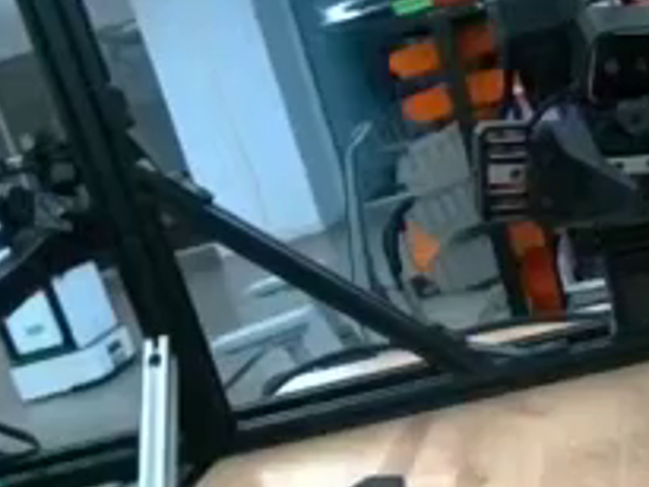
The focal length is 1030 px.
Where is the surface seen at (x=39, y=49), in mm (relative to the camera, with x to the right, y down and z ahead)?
(-193, -133, 781)

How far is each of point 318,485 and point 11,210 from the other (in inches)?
14.01

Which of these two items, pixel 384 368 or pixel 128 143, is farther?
pixel 384 368

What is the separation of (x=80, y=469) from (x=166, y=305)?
0.549ft

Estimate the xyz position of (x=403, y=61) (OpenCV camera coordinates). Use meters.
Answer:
(0.225, -0.489, 2.843)

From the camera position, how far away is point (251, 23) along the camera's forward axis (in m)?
4.984

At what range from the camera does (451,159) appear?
9.118 feet

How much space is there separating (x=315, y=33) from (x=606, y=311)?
4.240 meters

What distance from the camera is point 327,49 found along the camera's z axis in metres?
4.892

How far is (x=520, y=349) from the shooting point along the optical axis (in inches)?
30.35

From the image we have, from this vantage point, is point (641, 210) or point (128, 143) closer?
point (641, 210)

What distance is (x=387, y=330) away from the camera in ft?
2.529

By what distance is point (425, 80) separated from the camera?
2867 millimetres

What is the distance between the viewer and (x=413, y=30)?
9.418 feet

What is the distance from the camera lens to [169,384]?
0.796m

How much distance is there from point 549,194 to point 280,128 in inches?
176.83

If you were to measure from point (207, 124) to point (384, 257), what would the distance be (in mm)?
1967

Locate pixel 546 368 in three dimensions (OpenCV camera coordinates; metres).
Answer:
(0.166, 0.093, 0.749)

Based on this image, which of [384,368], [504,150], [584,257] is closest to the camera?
[504,150]

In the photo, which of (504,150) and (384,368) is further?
(384,368)

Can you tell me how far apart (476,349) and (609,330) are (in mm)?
105

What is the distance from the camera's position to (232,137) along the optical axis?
504.5cm

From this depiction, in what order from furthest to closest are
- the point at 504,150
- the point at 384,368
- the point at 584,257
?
1. the point at 384,368
2. the point at 584,257
3. the point at 504,150
